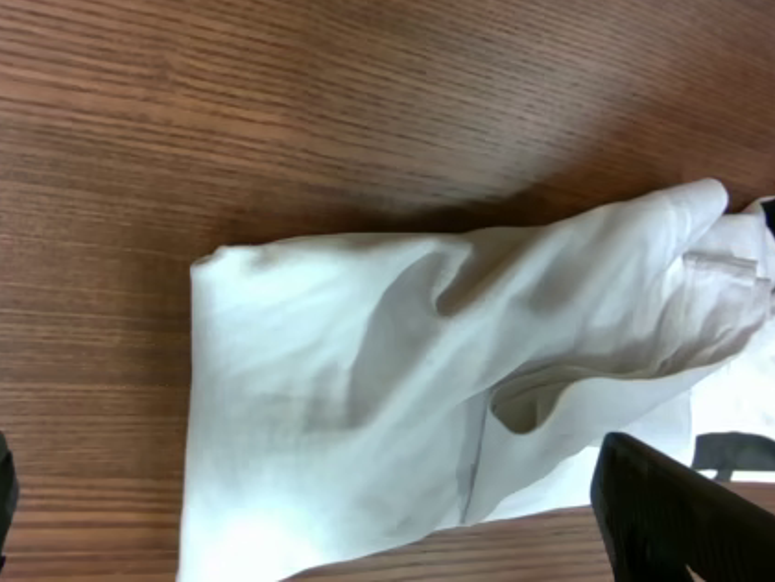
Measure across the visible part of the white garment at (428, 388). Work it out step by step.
Physical span ≈ 22.1 cm
Opposite edges: (191, 422), (743, 345)
Apparent span = √((743 − 191)² + (422 − 345)²) = 557 px
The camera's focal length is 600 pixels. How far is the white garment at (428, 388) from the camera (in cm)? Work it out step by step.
Depth = focal length × physical span / apparent span = 600 × 22.1 / 557 = 23.8 cm
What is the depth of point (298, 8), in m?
0.180
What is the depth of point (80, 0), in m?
0.161
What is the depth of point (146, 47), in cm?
17.0
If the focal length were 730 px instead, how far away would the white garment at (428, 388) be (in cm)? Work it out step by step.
Depth = focal length × physical span / apparent span = 730 × 22.1 / 557 = 29.0 cm
